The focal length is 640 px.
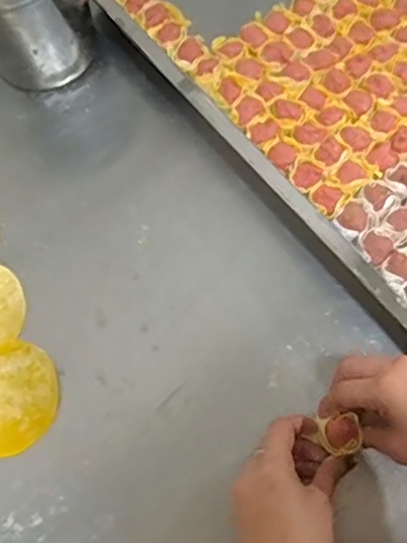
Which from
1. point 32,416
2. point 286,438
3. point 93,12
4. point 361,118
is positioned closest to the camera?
point 286,438

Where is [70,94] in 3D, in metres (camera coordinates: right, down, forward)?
(-0.131, -0.175, 0.644)

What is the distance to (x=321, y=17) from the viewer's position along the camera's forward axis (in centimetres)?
61.1

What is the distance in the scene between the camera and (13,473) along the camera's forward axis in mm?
495

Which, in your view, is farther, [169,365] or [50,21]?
[50,21]

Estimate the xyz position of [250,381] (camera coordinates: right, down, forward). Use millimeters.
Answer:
(38, 89, 515)

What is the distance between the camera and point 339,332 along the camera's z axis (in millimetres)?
521

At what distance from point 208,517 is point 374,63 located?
425mm

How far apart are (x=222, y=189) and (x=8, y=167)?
20.1cm

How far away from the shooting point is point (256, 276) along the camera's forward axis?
0.546m

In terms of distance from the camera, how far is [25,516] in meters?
0.485

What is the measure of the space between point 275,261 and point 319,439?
160mm

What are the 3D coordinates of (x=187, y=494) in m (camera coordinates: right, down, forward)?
(-0.012, 0.169, 0.482)

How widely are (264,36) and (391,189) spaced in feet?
0.646

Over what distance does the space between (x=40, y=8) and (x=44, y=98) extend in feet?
0.299

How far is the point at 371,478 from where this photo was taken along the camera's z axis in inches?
18.56

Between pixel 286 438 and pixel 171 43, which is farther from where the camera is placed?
pixel 171 43

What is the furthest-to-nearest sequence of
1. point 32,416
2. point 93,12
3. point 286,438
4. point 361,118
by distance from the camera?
point 93,12 → point 361,118 → point 32,416 → point 286,438

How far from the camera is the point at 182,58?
23.94 inches

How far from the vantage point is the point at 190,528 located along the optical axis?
47.3 cm

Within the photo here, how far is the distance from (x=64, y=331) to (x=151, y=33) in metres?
0.301

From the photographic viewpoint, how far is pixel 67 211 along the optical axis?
1.922ft

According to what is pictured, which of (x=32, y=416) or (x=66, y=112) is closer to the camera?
(x=32, y=416)
